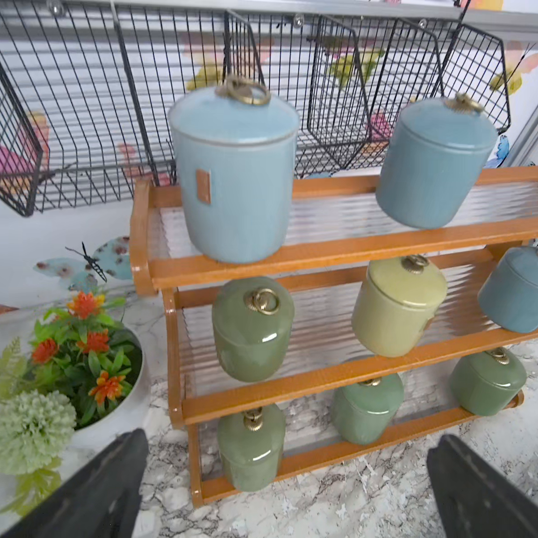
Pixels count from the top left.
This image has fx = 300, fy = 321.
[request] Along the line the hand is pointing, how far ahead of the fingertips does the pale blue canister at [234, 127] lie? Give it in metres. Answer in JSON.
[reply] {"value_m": 0.12}
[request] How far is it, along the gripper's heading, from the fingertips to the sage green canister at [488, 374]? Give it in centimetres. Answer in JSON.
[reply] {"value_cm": 24}
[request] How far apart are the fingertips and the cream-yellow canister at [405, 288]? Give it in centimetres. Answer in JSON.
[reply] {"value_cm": 22}
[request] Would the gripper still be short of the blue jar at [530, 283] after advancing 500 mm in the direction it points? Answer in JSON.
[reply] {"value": false}
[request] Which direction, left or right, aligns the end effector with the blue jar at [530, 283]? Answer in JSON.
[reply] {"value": "right"}
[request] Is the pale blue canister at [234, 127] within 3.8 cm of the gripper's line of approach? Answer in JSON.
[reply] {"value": false}
